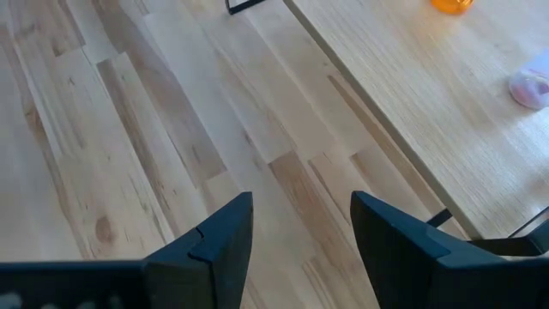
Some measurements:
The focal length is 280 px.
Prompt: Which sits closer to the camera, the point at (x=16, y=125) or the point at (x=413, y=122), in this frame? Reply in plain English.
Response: The point at (x=413, y=122) is nearer.

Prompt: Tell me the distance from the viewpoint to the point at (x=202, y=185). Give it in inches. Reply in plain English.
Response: 13.0 inches from the camera.

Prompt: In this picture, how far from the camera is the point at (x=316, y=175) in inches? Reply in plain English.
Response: Maybe 13.2 inches.

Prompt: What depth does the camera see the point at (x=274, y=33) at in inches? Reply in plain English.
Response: Roughly 16.0 inches.

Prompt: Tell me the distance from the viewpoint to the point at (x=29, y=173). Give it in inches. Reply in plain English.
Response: The depth is 13.0 inches.

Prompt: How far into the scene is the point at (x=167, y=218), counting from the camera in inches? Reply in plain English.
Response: Roughly 12.4 inches from the viewpoint.

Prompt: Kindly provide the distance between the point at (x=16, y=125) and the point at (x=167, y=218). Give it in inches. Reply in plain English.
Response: Estimated: 9.3 inches.

